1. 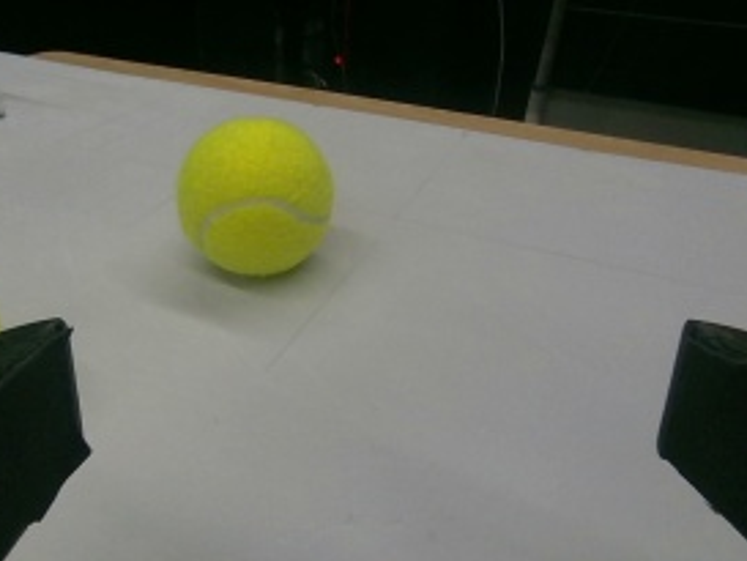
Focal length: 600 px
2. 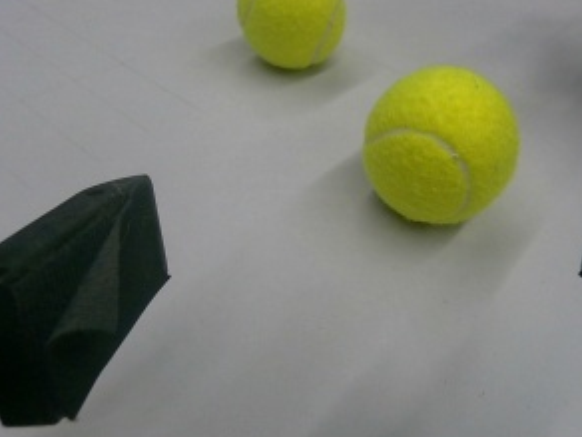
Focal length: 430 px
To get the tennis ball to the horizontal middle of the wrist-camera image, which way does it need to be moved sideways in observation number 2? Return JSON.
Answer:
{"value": "left"}
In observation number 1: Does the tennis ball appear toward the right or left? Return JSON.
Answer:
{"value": "left"}
